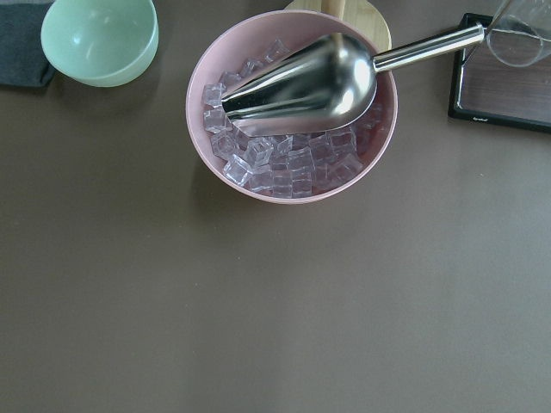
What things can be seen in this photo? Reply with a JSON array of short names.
["pink bowl", "clear ice-like pieces", "metal scoop", "light green bowl", "dark cloth", "black-edged tray", "clear glass or plastic container", "round light wooden item"]
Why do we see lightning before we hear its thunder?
Light travels through air much faster than sound does.
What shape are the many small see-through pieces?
Roughly cube-shaped
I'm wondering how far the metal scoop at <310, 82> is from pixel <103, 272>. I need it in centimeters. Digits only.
30.0
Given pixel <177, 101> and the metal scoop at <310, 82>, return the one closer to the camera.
metal scoop at <310, 82>
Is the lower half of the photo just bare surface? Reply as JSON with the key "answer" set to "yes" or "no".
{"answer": "yes"}
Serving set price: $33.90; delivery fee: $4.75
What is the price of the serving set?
$33.90
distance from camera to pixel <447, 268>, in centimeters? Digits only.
42.2
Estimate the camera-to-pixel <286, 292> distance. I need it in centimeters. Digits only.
42.5
